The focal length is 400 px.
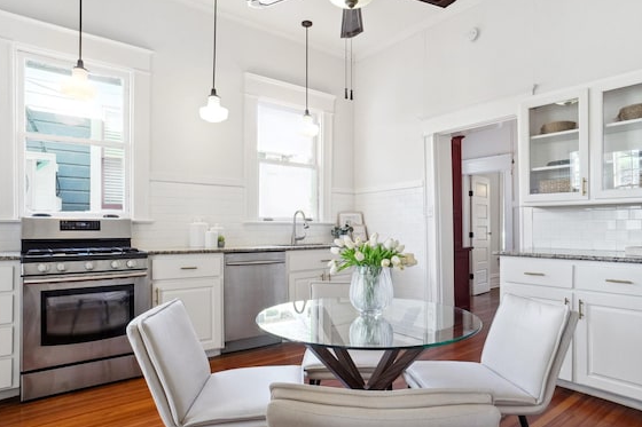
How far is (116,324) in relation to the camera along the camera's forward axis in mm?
2995

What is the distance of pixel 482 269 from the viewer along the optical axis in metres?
6.58

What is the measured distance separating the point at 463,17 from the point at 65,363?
177 inches

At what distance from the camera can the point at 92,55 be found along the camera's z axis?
137 inches

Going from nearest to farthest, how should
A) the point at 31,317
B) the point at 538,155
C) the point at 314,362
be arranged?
1. the point at 314,362
2. the point at 31,317
3. the point at 538,155

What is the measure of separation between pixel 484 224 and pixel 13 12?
6499 mm

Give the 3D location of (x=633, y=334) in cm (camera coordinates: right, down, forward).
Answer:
(185, 72, 230)

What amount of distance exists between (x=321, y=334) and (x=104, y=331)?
2.14 m

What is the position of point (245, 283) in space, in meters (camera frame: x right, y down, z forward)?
(-0.68, 0.64, 3.63)

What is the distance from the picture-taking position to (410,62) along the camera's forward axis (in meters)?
4.47

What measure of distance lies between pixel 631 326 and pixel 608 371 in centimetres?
33

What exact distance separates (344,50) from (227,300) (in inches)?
133

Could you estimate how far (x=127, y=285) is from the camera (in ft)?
10.0

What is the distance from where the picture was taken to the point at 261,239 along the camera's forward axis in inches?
173

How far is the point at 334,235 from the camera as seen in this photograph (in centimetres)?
486

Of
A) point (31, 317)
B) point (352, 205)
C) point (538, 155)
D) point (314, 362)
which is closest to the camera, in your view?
point (314, 362)

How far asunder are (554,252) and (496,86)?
165cm

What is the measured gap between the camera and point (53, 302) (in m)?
2.75

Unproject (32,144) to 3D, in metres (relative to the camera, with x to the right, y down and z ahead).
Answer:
(-2.32, -0.55, 3.27)

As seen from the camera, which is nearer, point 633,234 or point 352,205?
point 633,234

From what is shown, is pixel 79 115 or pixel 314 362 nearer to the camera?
pixel 314 362

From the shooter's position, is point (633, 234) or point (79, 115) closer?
point (633, 234)

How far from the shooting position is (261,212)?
4.47 metres
